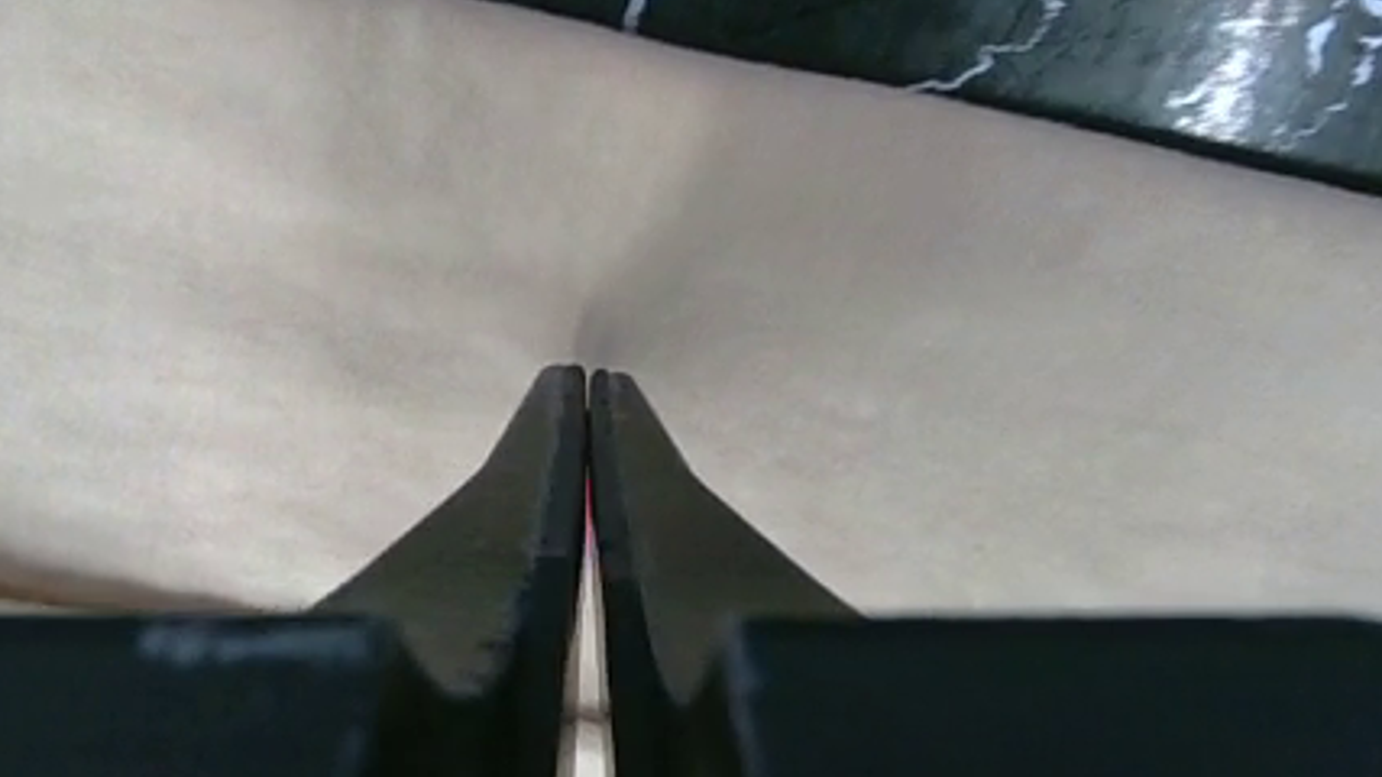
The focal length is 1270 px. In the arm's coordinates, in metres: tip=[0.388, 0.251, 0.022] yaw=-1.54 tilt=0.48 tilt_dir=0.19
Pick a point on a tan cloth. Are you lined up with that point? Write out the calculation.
Tan cloth: at (21, 254)
Where the gripper would land: (589, 366)
Gap right in the image ≈ -0.070 m
Gap up in the image ≈ 0.014 m
Image right, in the arm's axes = (cos(yaw), sin(yaw)) = (cos(-1.54), sin(-1.54)) = (0.031, -1.000)
Image up, in the arm's axes = (-sin(yaw), cos(yaw)) = (1.000, 0.031)
Move = gap right * image right + gap up * image up = -0.070 * (0.031, -1.000) + 0.014 * (1.000, 0.031) = (0.012, 0.070) m
New position = tip + move = (0.388, 0.251) + (0.012, 0.070) = (0.400, 0.321) m
Length of the move = sqrt(0.012^2 + 0.070^2) = 0.071 m
Lined up (within 0.02 m)? 0.071 >= 0.02, so no
